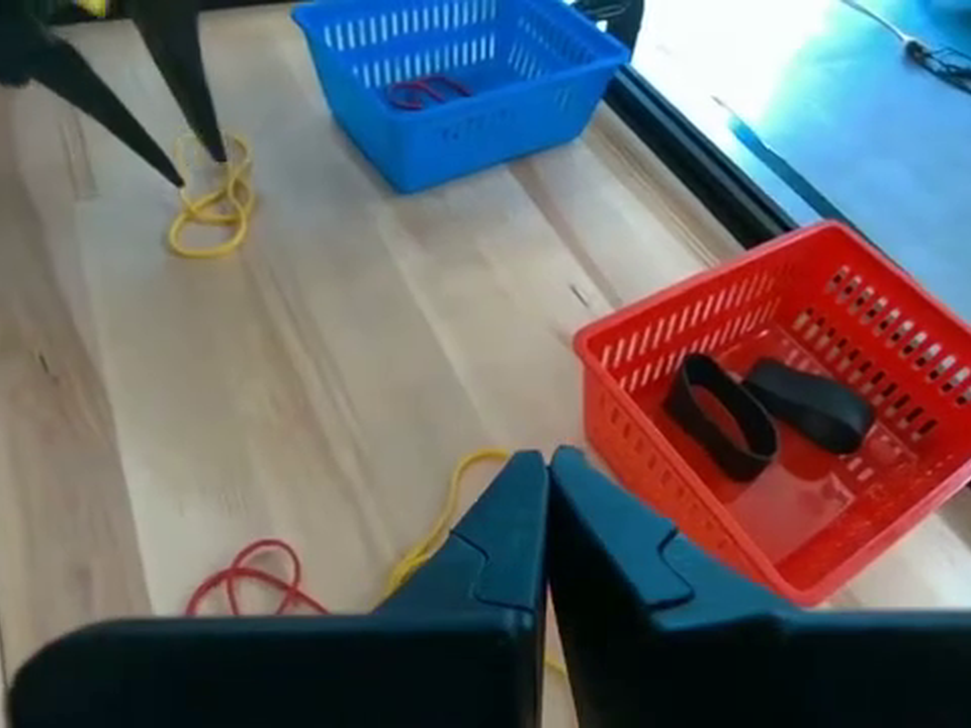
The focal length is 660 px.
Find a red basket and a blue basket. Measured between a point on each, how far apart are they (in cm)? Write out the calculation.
Red basket: at (824, 437), depth ≈ 27.6 cm
Blue basket: at (450, 81), depth ≈ 41.7 cm
Gap across the image ≈ 26.9 cm
Depth gap = 41.7 - 27.6 = 14.1 cm
Distance = √(gap across the image² + depth gap²) = √(26.9² + 14.1²) = 30.4 cm
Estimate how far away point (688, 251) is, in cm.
35.4
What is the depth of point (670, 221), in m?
0.367
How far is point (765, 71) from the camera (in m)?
2.294
